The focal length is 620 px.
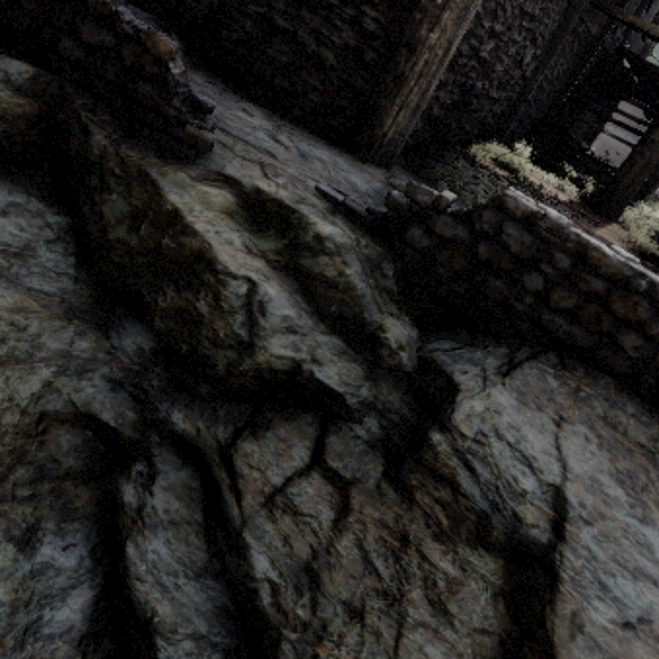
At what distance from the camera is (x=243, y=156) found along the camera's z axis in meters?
4.80

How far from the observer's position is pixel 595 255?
4345 mm

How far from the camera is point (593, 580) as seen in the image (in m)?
3.66

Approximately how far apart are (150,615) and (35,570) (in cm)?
74

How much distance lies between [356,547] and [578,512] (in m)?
1.29

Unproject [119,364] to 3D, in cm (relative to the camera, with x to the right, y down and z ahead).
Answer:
(-146, 25, 414)

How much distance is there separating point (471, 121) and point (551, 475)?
6.69m

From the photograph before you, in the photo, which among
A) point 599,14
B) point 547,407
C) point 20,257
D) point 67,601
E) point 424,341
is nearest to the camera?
point 67,601

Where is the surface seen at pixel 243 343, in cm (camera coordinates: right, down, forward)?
(-58, 9, 405)

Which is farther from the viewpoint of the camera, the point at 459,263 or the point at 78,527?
the point at 459,263

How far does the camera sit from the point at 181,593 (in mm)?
3745

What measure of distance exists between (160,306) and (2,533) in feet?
5.66

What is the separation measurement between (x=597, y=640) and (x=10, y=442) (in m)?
3.37

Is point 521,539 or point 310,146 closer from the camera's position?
point 521,539

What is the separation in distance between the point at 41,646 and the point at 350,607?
179cm

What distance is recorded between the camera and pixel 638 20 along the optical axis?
10.1 meters

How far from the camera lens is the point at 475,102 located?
8578mm

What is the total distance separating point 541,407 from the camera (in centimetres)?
421

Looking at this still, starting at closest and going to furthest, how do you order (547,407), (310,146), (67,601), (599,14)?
(67,601) → (547,407) → (310,146) → (599,14)

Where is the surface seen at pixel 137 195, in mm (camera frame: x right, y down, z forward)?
(-1296, -893, 4011)

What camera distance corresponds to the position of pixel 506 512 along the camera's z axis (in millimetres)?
3860

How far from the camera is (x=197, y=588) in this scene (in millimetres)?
3796

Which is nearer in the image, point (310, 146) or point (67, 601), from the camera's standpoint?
point (67, 601)
